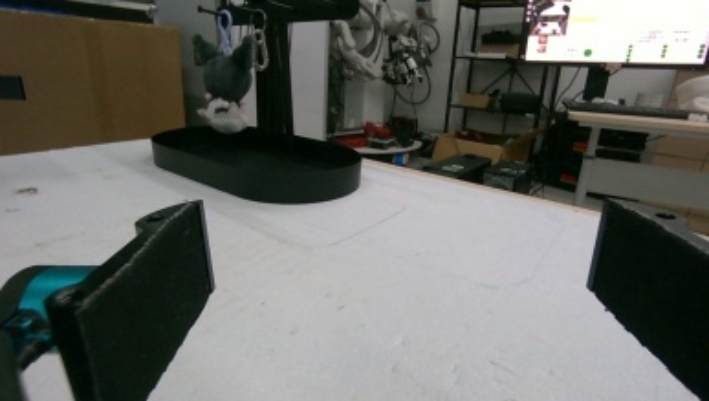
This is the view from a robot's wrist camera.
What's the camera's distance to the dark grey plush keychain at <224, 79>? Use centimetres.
51.8

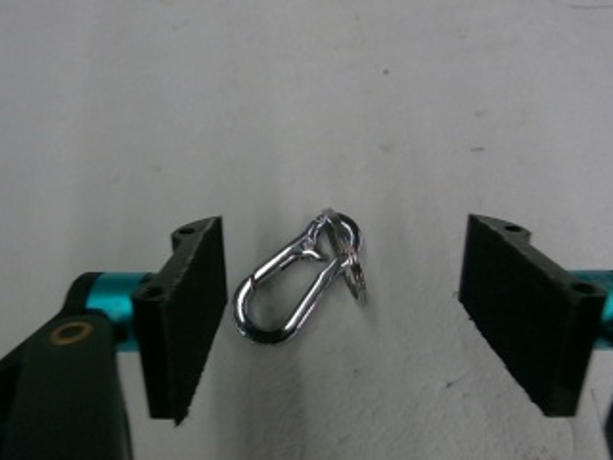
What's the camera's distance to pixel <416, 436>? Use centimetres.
12.3

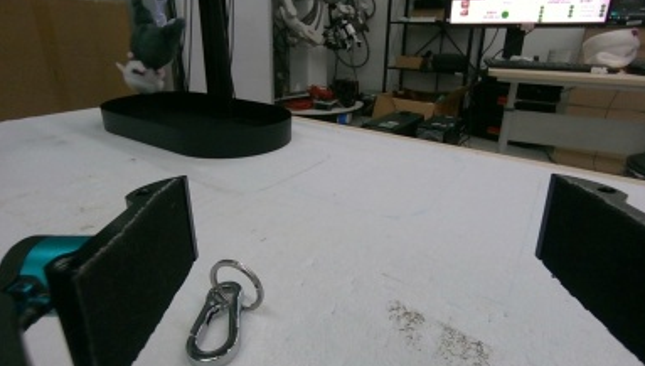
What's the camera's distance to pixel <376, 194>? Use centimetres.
31.1

